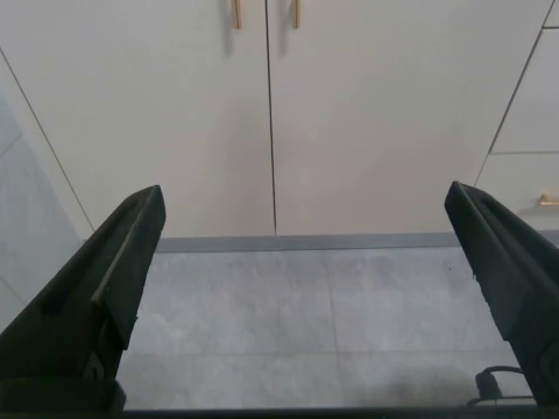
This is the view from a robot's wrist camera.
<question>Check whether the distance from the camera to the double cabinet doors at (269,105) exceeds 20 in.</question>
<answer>Yep.</answer>
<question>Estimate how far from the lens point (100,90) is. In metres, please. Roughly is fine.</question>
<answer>Approximately 0.61 m.</answer>
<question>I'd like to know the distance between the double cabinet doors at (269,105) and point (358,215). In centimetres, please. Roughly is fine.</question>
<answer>I'd say 33 cm.</answer>
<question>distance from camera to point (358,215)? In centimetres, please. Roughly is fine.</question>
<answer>Close to 83 cm.</answer>
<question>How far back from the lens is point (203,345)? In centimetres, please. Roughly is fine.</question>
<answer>80 cm, roughly.</answer>
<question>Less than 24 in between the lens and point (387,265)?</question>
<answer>Nope.</answer>
